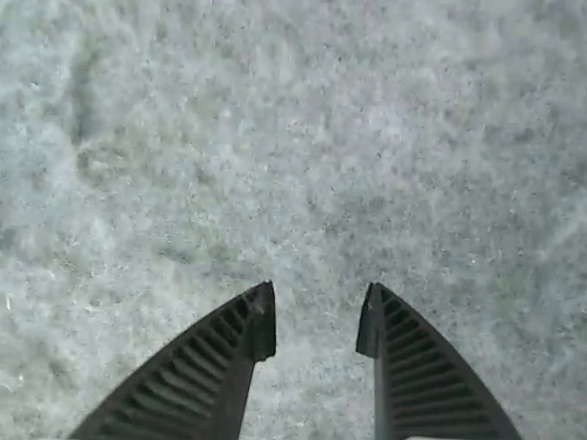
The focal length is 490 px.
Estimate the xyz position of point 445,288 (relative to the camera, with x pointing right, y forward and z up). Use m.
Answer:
(0.049, 0.155, -0.022)

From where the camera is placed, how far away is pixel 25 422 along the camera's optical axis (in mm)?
179

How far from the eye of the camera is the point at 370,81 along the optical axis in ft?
0.519

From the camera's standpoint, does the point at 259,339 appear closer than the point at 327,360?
Yes

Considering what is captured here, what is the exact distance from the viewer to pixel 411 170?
15.7 centimetres

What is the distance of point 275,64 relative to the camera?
6.40 inches

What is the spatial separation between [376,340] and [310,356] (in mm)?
52

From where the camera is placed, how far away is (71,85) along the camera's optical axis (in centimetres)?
17.4

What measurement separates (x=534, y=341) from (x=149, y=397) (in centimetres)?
11.9

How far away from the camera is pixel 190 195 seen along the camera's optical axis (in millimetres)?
168

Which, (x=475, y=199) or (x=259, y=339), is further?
(x=475, y=199)

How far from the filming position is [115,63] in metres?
0.171

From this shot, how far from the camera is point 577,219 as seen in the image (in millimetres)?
149

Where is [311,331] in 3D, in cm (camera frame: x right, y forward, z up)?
(0.6, 16.2, -3.7)

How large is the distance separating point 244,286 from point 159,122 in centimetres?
6.3

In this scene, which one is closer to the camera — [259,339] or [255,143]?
[259,339]

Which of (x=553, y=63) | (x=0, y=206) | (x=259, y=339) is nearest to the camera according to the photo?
(x=259, y=339)

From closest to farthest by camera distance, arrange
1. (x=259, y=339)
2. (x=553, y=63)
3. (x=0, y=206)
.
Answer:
(x=259, y=339)
(x=553, y=63)
(x=0, y=206)

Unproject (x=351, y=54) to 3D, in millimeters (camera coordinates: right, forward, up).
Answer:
(19, 159, 54)

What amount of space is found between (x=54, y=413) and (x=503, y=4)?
205 mm

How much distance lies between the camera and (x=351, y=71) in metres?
0.159

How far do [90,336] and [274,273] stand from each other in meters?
0.070

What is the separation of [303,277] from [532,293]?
2.84 inches
